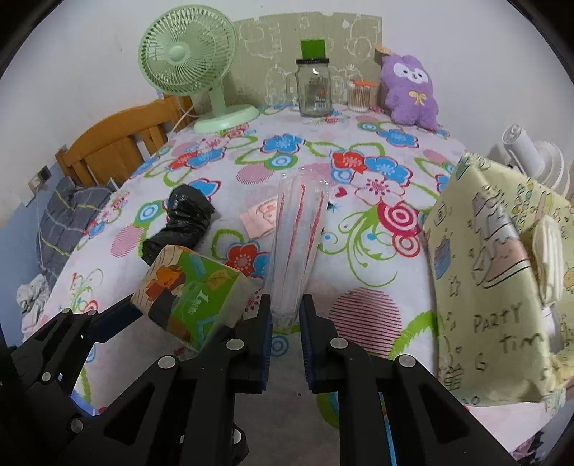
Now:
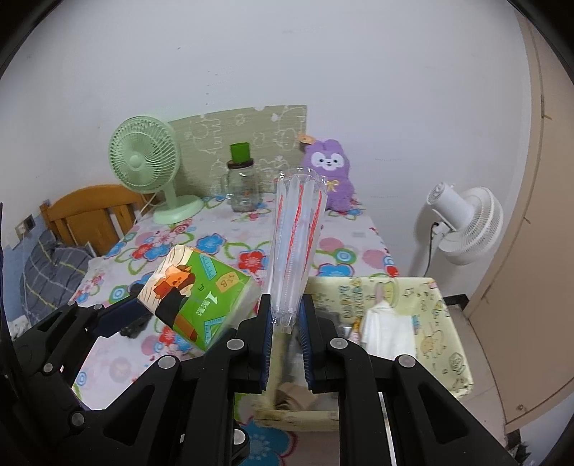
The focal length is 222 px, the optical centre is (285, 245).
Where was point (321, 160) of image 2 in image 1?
[405, 71]
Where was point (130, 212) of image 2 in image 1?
[161, 133]
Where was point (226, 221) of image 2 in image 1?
[295, 124]
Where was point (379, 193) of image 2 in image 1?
[454, 123]
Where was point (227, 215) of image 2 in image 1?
[296, 119]
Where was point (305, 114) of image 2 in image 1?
[380, 25]
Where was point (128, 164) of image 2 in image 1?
[167, 58]
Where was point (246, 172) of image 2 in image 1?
[320, 70]
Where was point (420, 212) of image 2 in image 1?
[489, 153]
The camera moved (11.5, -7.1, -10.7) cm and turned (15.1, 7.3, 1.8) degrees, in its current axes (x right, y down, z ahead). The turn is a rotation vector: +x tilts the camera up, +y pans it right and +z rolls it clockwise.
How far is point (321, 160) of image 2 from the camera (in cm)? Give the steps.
Same point in image 1: (405, 71)
Lens distortion: too large to triangulate
Estimated depth ≈ 56.1 cm
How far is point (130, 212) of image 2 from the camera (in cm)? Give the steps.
Same point in image 1: (161, 133)
Lens distortion: too large to triangulate
Estimated depth ≈ 72.4 cm
